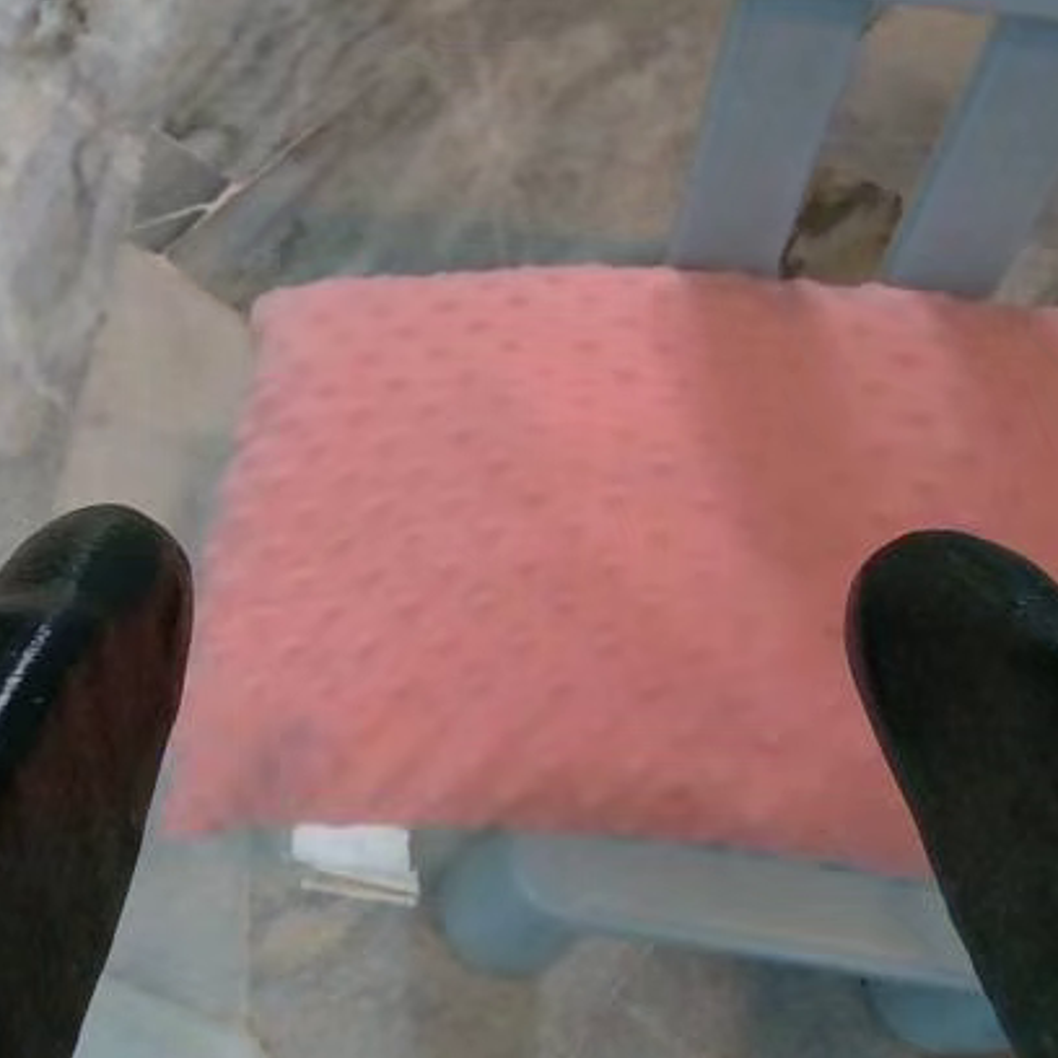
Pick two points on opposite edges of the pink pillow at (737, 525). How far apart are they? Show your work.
True size ≈ 20.7 cm
Edges: (718, 840), (752, 284)
Size in pixels = √((752 − 718)² + (840 − 284)²) = 557 px
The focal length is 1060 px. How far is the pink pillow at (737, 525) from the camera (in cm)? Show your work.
Distance = focal length × true size ÷ size in pixels = 1060 × 20.7 ÷ 557 = 39.4 cm
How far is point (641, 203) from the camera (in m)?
0.870
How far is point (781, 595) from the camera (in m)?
0.340
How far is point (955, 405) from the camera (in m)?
0.369
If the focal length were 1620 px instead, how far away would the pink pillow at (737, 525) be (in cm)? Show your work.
Distance = focal length × true size ÷ size in pixels = 1620 × 20.7 ÷ 557 = 60.2 cm
